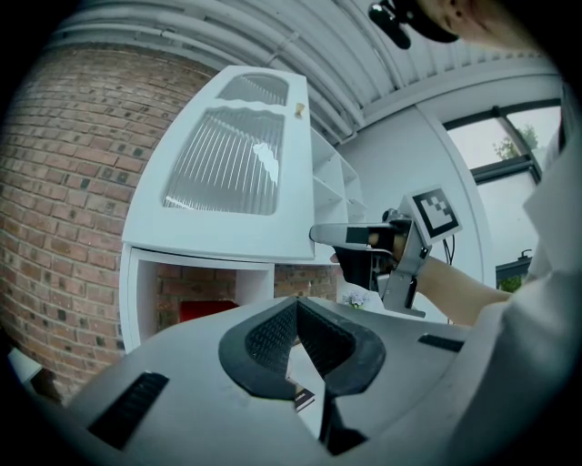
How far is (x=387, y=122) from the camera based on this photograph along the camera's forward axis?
1.059 metres

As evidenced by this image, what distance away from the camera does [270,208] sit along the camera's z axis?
185 millimetres

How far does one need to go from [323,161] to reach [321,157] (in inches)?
1.17

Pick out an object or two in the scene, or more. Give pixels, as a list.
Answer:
- door (228, 165)

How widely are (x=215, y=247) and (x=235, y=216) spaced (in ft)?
0.143

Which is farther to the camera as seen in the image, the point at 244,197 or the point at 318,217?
the point at 318,217

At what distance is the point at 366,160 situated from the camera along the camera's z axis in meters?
1.209

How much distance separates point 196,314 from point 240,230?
0.977ft

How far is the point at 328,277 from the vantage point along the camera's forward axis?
956 mm

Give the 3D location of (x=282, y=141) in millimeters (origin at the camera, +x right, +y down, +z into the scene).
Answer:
(-20, -163, 224)

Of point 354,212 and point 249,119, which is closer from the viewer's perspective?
point 249,119

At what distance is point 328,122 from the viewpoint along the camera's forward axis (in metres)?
1.103

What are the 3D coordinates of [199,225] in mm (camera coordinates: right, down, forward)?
(-109, -6, 143)

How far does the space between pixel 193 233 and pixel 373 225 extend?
0.698ft

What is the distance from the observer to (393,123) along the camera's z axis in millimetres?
1017

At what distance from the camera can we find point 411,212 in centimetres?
12.7

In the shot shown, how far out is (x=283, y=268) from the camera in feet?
2.300

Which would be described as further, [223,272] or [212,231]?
[223,272]
